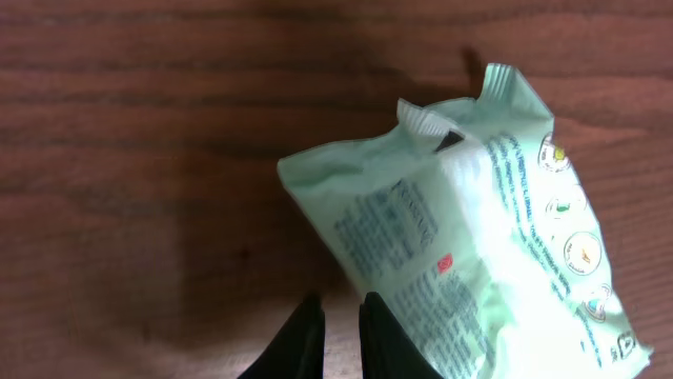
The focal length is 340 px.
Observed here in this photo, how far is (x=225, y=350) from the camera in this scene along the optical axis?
0.109 m

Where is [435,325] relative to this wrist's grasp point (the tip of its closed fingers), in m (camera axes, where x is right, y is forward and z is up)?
(0.028, 0.000, -0.004)

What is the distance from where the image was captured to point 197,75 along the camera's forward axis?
10.8cm

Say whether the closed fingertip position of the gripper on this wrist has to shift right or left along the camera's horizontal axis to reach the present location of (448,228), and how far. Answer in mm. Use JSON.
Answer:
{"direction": "right", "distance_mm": 30}

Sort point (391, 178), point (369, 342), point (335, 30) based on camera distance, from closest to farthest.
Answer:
point (369, 342), point (391, 178), point (335, 30)

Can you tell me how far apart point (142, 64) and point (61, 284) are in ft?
0.233

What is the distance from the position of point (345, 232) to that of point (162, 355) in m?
0.071

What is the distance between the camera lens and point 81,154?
102mm

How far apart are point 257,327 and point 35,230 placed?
7.3 cm

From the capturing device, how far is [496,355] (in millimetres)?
98

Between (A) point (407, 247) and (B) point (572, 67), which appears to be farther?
(B) point (572, 67)

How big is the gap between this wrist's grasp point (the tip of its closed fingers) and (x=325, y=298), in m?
0.020

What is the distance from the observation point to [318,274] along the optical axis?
0.114 metres

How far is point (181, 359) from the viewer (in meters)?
0.107

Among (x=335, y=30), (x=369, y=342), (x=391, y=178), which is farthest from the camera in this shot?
(x=335, y=30)

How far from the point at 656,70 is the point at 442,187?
12.0 centimetres

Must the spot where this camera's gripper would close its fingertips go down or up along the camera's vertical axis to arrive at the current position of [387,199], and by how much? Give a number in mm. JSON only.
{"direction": "up", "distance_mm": 31}

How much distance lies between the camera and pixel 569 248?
0.325 ft

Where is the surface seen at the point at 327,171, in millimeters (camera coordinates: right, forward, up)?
(-3, 98, 5)

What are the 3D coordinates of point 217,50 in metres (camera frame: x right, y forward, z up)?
(-0.039, 0.109, 0.045)

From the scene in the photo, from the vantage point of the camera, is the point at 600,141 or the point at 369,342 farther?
the point at 600,141

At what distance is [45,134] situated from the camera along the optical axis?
0.331 ft

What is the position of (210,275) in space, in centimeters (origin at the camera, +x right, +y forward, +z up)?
(-4.1, 10.9, -2.7)

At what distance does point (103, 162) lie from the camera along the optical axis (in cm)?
10.3

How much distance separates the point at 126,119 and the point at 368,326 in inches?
3.68

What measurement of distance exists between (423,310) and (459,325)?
0.011 meters

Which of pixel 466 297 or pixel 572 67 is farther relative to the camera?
pixel 572 67
